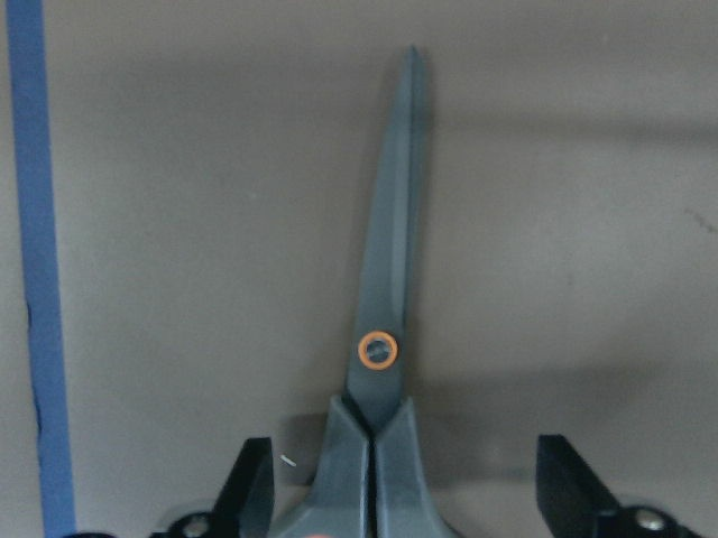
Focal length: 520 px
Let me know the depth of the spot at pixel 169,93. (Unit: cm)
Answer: 14.3 cm.
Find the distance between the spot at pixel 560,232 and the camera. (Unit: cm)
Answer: 14.8 cm.
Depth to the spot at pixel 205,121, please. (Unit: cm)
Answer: 14.4 cm.
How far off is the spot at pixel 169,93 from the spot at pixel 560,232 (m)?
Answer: 0.116 m.
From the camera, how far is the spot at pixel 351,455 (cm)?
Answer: 14.5 cm.
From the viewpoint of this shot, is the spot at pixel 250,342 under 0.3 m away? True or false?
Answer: True.
